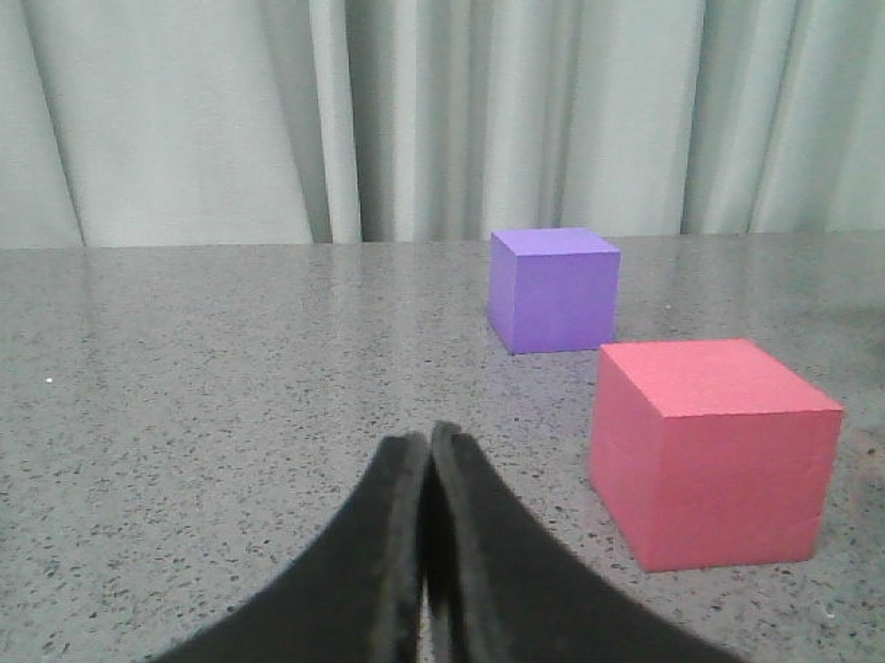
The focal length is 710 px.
Moving the pink-red cube at <706, 451> over to the purple cube at <554, 288> requires a horizontal shift in the frame to the left.
Pushing the pink-red cube at <706, 451> to the purple cube at <554, 288> moves it, in depth from the camera, farther
The answer for where the pink-red cube at <706, 451> is vertically in the image relative to the purple cube at <554, 288> is down.
